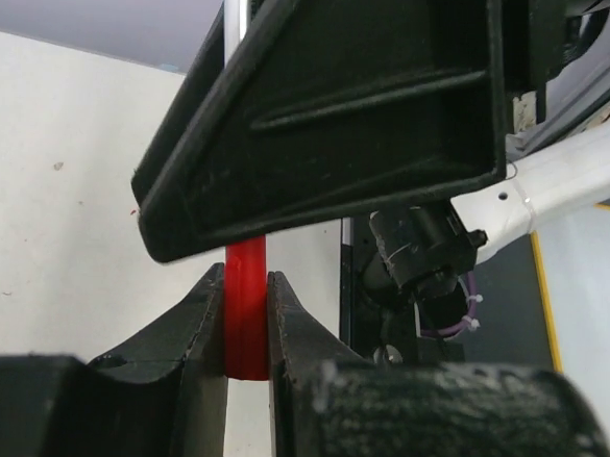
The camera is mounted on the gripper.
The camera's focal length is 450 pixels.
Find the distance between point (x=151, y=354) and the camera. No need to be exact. around 0.08 metres
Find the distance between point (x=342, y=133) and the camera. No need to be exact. around 0.10 metres
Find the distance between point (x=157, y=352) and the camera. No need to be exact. around 0.08 metres
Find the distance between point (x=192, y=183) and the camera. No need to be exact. around 0.09 metres
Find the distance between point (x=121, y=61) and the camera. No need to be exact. around 0.55 metres
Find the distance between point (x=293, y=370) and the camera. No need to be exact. around 0.07 metres
